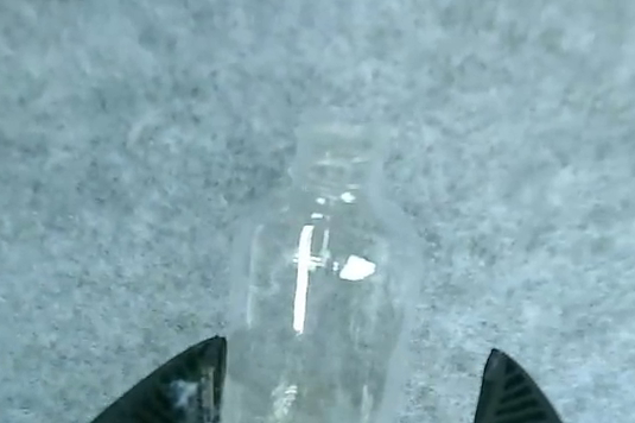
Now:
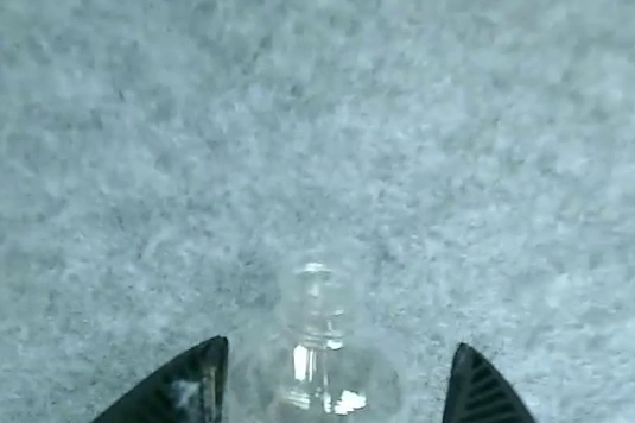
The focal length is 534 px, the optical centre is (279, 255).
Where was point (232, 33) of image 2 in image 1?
out of view
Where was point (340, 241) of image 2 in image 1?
[332, 129]
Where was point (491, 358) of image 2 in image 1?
[490, 261]
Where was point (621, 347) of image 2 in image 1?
[626, 251]
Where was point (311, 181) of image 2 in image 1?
[302, 59]
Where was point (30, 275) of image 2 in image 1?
[13, 164]
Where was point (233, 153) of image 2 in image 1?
[220, 27]
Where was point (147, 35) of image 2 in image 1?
out of view
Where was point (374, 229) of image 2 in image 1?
[368, 115]
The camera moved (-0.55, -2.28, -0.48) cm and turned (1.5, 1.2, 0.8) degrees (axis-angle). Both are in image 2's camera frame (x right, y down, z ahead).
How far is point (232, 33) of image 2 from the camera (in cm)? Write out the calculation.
Same point in image 1: out of view, so can't triangulate
Estimated depth ≈ 11.2 cm
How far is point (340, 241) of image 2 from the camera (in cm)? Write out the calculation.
Same point in image 1: (332, 129)
Lens distortion: small
Corrected for the turn = (332, 129) rotated by (-1.5, -1.2, -0.8) degrees = (319, 143)
Shift in y = 143 − 241 = -98 px
Pixels from centre = 143 − 255 = -112 px
Depth = (focal length × move down − pixels from centre × move ahead) / shift = (534 × (-2.28) − (-112) × (-0.48)) / (-98) = (-1217.52 − 53.76) / (-98) = -1271.28 / (-98) = 13.0 cm
